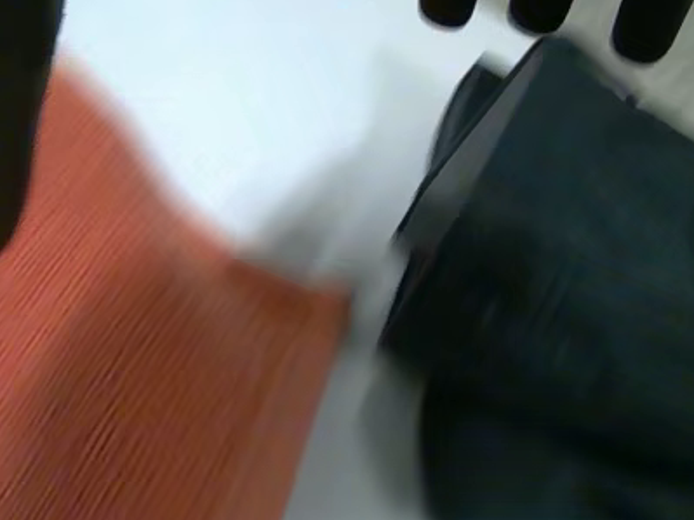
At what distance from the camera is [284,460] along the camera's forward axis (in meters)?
0.210

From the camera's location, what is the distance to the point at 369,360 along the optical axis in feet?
0.770

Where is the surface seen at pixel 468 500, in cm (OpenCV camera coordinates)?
(3.6, 7.0, 20.5)

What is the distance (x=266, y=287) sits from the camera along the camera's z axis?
243 millimetres

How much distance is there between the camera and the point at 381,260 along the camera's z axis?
296 millimetres

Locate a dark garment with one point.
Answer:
(625, 336)

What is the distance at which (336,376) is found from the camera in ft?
0.736

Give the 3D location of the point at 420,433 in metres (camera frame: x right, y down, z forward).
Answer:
(0.023, 0.055, 0.221)

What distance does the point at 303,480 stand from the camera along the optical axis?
0.201 metres

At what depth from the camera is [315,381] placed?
0.227 metres

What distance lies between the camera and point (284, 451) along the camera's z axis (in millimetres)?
211
